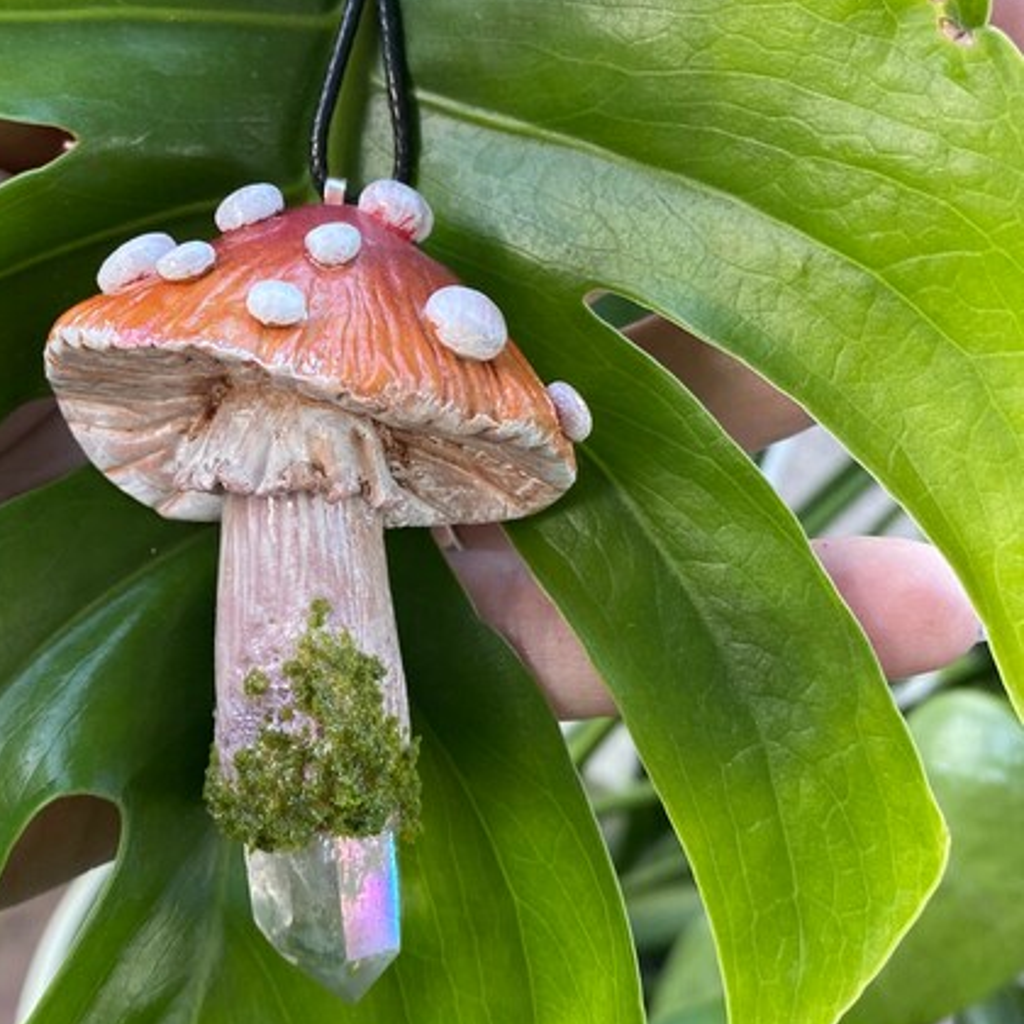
open gripper how much for the moss clump (inches)? 0.8 in.
I'm about to grab the iridescent crystal. How wide is it (inches)? 0.6 in.
Tell which of the mushroom pendant at (x=303, y=510) and the mushroom cap at (x=303, y=386) is physically bigger. The mushroom pendant.
